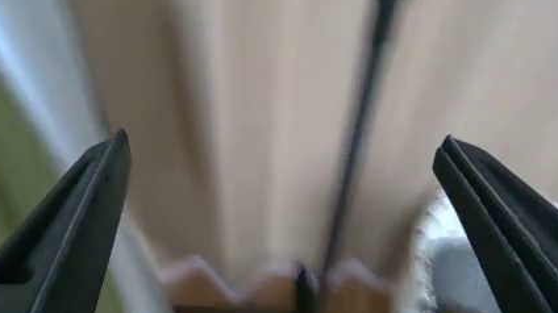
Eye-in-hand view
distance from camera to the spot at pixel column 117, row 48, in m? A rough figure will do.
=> roughly 0.61 meters
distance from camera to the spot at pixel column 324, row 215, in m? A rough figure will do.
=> roughly 0.96 meters
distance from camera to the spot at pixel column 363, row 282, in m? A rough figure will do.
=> roughly 1.05 meters
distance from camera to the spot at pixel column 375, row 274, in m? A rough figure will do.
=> roughly 1.06 meters
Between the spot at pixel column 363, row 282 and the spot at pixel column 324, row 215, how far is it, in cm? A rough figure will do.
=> roughly 22 centimeters
